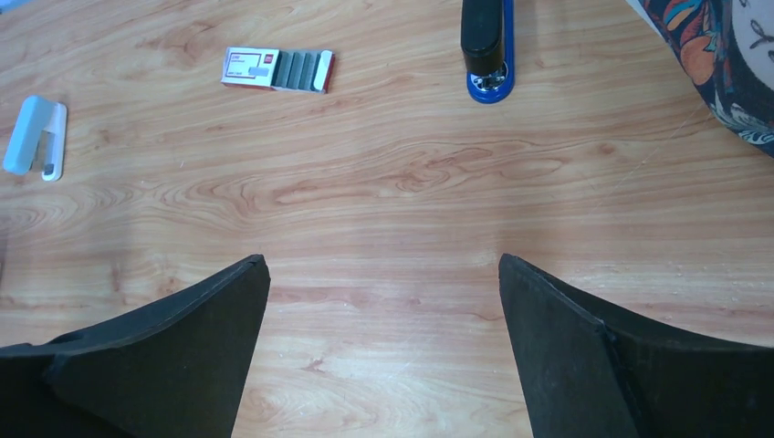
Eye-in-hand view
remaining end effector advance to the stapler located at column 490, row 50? 169 mm
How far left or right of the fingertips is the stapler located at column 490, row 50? Right: 77 mm
